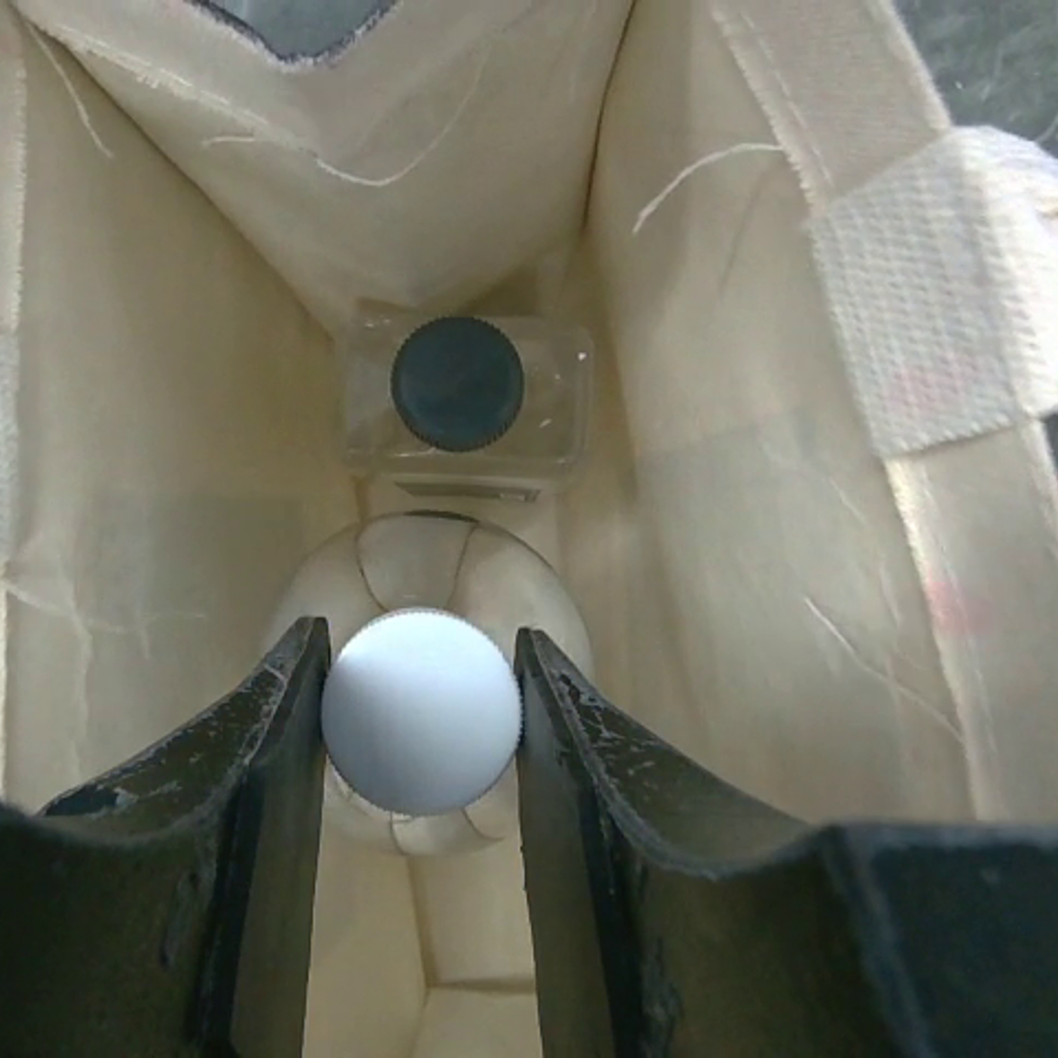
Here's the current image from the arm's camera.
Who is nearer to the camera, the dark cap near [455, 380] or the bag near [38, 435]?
the bag
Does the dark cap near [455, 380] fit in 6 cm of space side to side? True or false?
true
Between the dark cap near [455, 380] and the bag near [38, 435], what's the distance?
approximately 109 mm
